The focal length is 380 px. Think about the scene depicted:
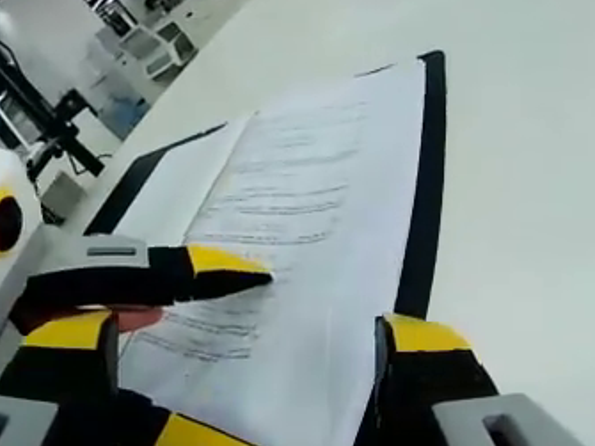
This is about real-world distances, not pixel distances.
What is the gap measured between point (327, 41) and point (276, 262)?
0.316 metres

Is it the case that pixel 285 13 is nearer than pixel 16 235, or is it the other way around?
pixel 16 235

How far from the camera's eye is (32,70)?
343.8 centimetres

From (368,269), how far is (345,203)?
0.053 metres

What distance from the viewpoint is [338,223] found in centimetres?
21.5

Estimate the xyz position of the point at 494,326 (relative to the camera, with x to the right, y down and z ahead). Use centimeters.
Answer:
(8.2, 4.5, 13.7)

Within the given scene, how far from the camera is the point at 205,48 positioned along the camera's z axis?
849mm

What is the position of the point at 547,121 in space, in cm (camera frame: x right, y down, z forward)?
(14.4, -4.9, 17.3)

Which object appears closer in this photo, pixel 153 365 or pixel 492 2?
pixel 153 365

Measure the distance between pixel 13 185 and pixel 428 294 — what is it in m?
0.183

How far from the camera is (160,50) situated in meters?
2.873

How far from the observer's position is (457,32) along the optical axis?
0.896ft

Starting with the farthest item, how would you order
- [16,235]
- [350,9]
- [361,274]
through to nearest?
[350,9], [361,274], [16,235]

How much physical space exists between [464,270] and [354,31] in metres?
0.340

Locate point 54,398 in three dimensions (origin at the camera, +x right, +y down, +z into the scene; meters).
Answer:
(-0.050, 0.042, 0.063)

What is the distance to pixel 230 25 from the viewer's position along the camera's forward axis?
2.867ft

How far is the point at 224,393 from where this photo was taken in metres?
0.174

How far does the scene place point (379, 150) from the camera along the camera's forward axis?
0.237 meters

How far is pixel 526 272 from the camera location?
5.52 inches

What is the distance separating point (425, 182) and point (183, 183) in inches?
10.15

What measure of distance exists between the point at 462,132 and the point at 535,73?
69mm

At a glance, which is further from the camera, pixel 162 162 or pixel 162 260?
pixel 162 162

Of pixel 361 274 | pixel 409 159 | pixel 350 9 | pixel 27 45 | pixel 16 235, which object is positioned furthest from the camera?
pixel 27 45
